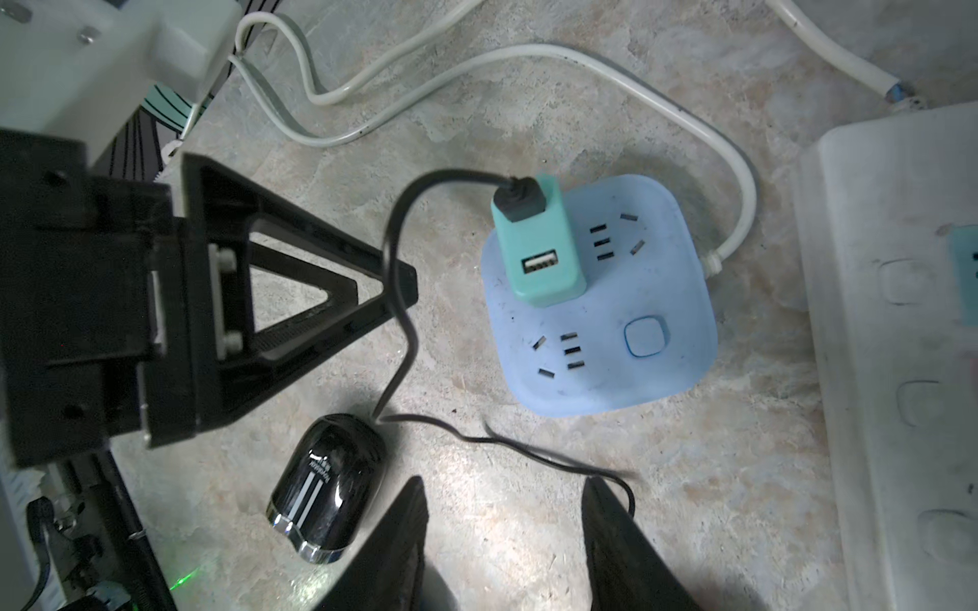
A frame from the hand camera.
If something moved straight from the lens to each object at the same pace, which trip, to the teal charger or the black shaver, would be slower?
Answer: The black shaver
Would a hand coming straight in from the left edge of the frame pass the black shaver's horizontal position before reaching the teal charger's?
Answer: Yes
Excluding the object nearer the left edge of the view, which one remains, the black shaver or the blue socket block seen at (x=609, y=381)?
Answer: The blue socket block
